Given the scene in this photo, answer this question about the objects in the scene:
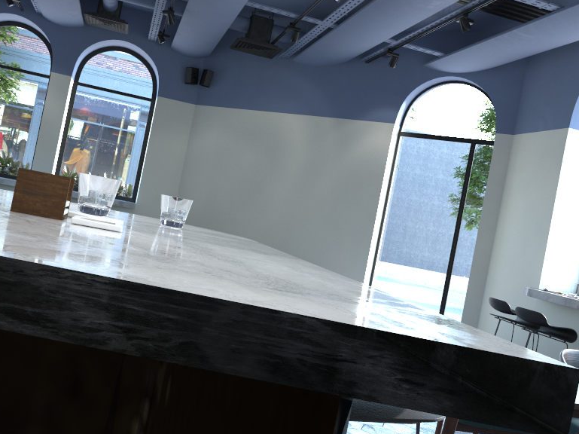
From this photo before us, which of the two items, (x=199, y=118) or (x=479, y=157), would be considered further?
(x=199, y=118)

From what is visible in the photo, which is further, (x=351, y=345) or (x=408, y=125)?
(x=408, y=125)

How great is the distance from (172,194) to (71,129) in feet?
6.24

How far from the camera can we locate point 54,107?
9.78 metres

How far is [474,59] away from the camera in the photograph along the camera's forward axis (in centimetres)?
760

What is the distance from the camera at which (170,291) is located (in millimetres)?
1298

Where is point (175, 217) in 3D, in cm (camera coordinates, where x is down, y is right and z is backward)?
(0, -38, -221)

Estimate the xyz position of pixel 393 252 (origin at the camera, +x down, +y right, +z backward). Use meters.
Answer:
(0.46, 1.34, -8.69)

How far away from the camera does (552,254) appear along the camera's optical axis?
696 centimetres

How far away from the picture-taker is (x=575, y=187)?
6991 millimetres

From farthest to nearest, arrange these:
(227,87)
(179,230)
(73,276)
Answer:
1. (227,87)
2. (179,230)
3. (73,276)

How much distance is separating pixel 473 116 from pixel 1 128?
22.7 ft

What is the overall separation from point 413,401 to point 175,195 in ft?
31.8

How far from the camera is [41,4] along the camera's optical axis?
882 centimetres

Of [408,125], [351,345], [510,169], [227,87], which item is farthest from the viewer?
[227,87]

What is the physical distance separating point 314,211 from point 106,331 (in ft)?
27.1

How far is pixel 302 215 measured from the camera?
916 cm

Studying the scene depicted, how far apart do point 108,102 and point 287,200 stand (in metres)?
3.44

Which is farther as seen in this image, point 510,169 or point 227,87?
point 227,87

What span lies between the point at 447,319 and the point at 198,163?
9.34m

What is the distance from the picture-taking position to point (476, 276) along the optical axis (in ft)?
26.0

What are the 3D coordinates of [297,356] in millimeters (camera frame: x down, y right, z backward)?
(190, 11, -920)

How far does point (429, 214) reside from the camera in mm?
8506
